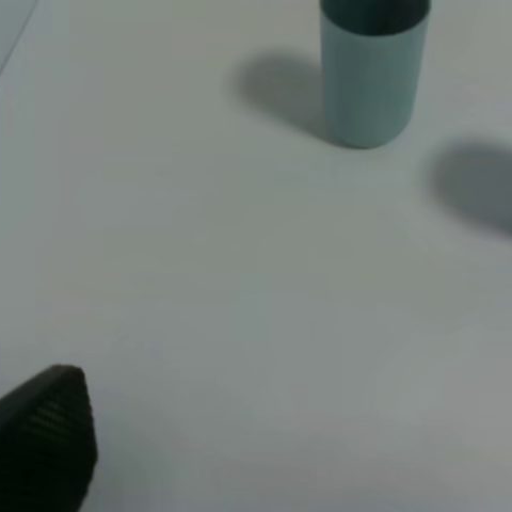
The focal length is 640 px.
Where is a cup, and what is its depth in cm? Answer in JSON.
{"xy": [373, 37], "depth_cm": 35.7}
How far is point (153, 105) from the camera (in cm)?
46.9
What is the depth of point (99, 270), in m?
0.395
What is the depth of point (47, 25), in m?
0.518
